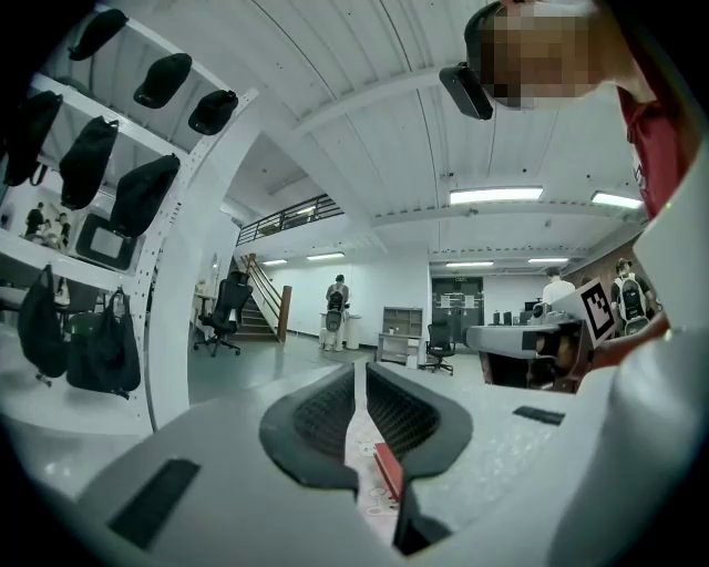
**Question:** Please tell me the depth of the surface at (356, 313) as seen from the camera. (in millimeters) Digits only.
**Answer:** 4228

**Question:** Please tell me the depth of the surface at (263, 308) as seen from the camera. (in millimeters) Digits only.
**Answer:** 4128

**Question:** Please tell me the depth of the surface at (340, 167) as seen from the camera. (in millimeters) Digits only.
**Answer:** 1989

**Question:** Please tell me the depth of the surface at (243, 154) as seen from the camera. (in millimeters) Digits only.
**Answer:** 884

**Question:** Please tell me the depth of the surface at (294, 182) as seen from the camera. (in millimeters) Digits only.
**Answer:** 4351

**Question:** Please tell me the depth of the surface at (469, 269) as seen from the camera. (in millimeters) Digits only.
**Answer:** 5149

